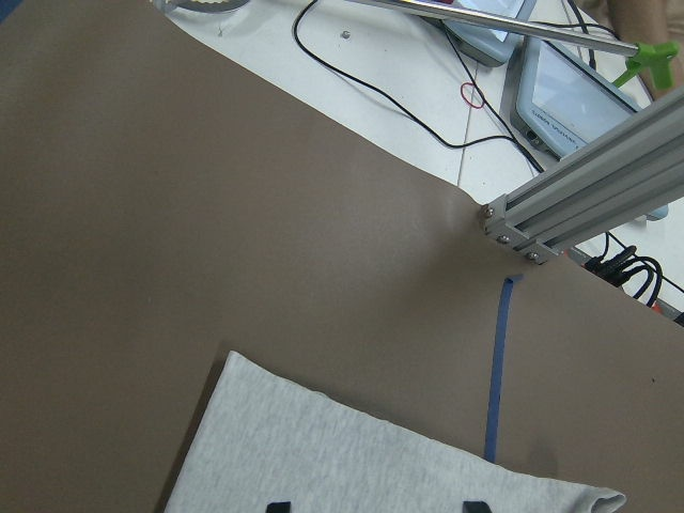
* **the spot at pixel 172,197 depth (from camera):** 0.305 m
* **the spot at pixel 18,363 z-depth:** 0.237 m
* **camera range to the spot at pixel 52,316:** 0.251 m
